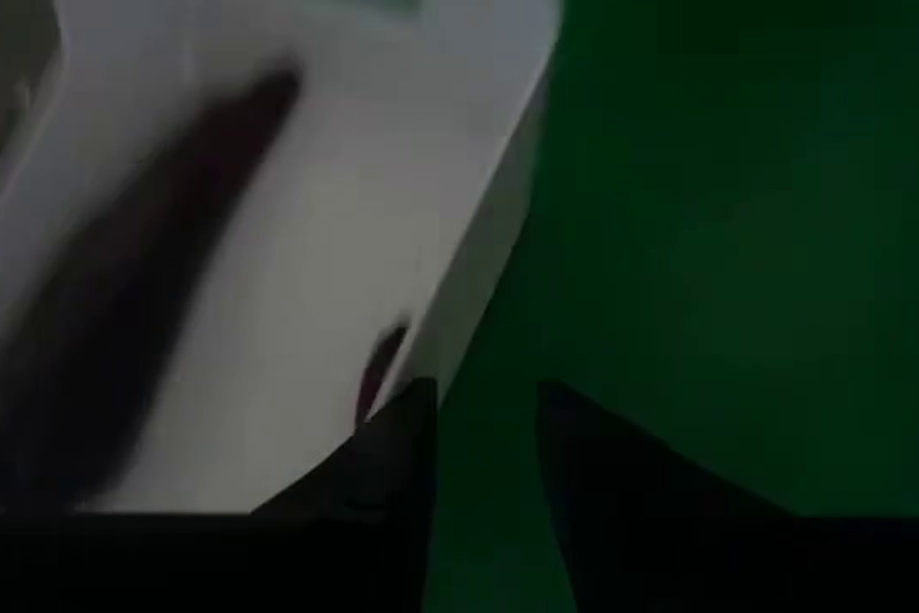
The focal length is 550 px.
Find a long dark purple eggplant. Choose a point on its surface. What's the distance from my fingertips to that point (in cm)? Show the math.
Where the fingertips would meet: at (493, 408), depth ≈ 11.0 cm
Long dark purple eggplant: at (133, 292), depth ≈ 18.3 cm
Forward = object depth - fingertip depth = 18.3 - 11.0 = 7.3 cm
Right of the fingertips ≈ -11.3 cm
Down from the fingertips ≈ -2.6 cm
Total distance = sqrt(forward^2 + right^2 + down^2) = sqrt(7.3^2 + (-11.3)^2 + (-2.6)^2) = 13.7 cm
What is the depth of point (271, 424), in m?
0.175
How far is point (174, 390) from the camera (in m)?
0.182
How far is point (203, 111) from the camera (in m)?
0.196
